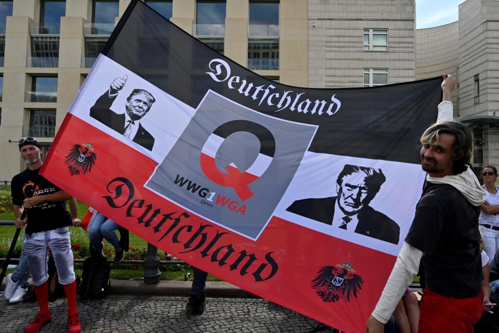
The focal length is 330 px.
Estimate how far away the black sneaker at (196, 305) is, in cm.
417.6
